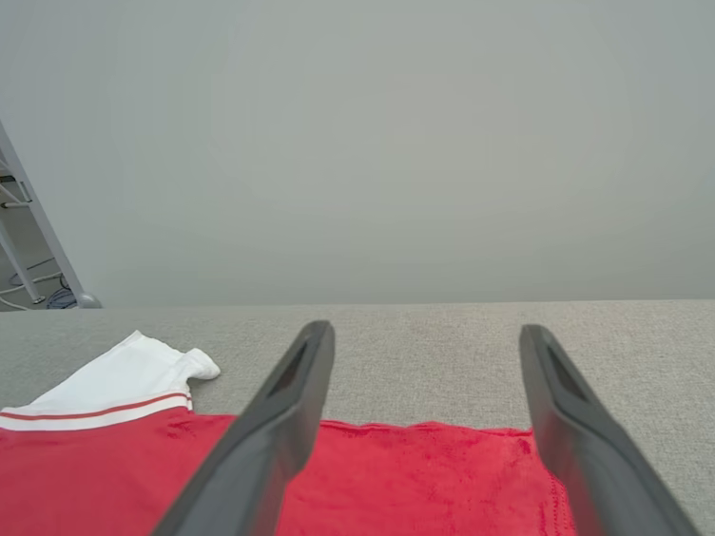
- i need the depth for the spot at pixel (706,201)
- Approx. 56.1 cm
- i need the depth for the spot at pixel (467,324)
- Approx. 43.2 cm
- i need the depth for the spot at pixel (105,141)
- Approx. 73.7 cm
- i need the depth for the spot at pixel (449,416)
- Approx. 31.9 cm
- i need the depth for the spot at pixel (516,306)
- Approx. 45.6 cm
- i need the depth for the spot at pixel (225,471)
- Approx. 7.0 cm
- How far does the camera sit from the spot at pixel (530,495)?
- Approx. 25.0 cm
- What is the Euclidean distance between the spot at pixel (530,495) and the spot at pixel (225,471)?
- Approx. 23.8 cm
